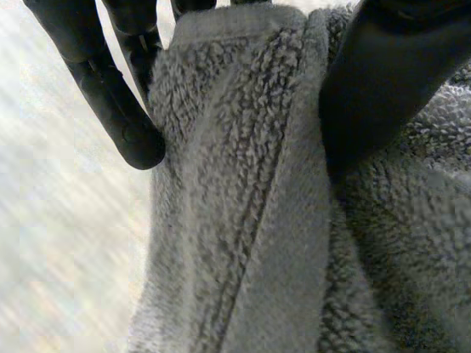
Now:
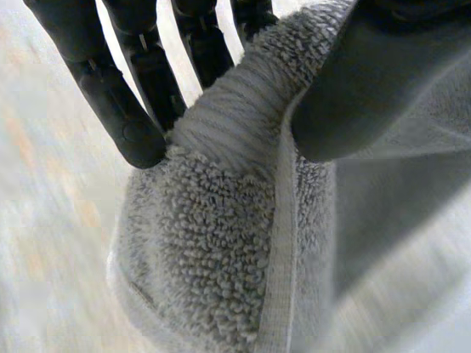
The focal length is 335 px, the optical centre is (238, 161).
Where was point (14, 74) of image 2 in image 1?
out of view
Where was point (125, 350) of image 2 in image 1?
out of view
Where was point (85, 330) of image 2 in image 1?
out of view
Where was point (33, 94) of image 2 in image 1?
out of view
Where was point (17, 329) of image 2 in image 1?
out of view
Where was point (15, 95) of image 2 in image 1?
out of view
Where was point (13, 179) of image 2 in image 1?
out of view
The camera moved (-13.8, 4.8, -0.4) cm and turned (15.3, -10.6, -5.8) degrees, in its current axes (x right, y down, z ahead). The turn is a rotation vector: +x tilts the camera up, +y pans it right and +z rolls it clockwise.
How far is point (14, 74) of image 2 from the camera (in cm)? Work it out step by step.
In image 1: out of view, so can't triangulate
Estimated depth: about 53.3 cm
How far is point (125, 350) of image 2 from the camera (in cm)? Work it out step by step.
In image 1: out of view, so can't triangulate
Estimated depth: about 46.7 cm
